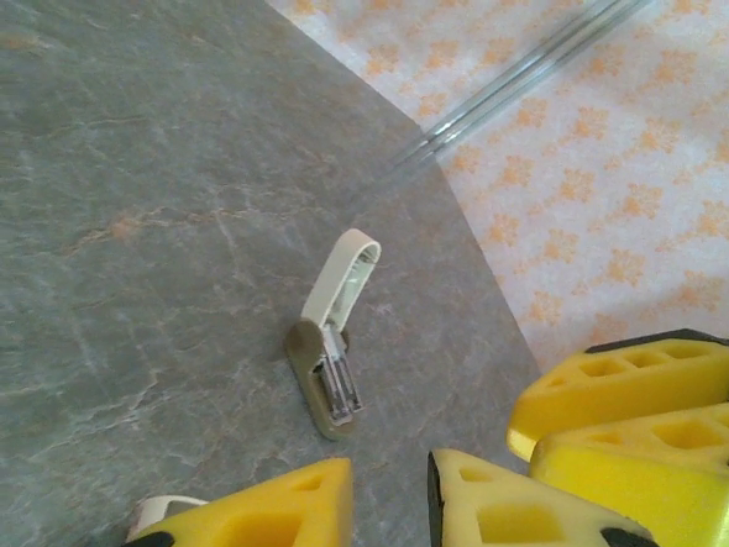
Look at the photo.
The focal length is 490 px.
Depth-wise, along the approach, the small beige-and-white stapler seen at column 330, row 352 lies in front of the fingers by 6.2in.
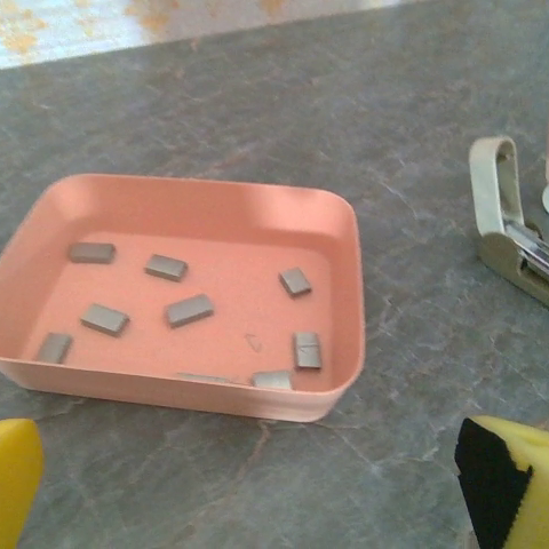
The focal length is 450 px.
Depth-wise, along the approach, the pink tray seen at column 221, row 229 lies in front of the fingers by 8.0in.
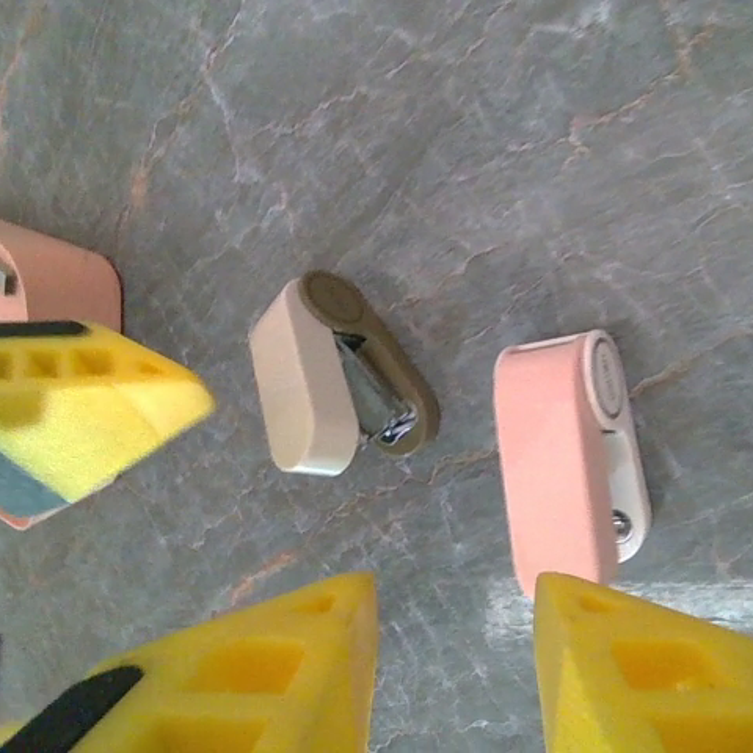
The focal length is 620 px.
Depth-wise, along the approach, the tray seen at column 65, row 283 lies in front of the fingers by 6.6in.
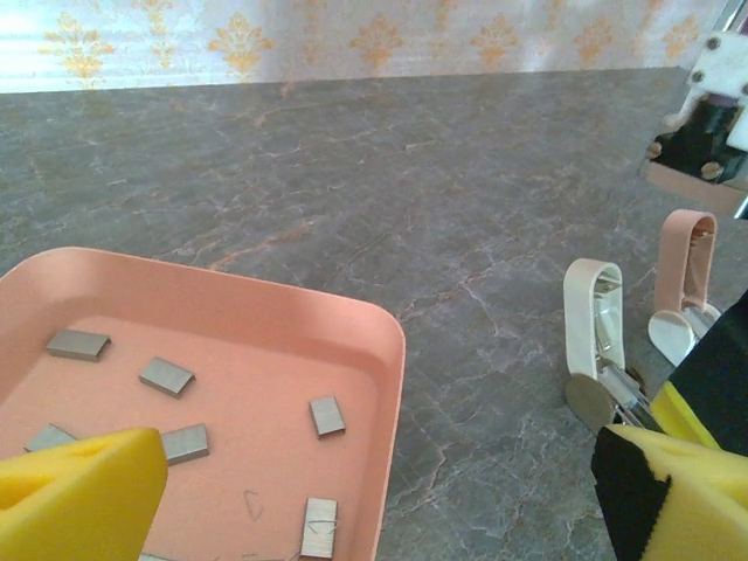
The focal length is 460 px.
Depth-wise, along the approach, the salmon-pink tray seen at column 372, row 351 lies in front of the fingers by 4.6in.
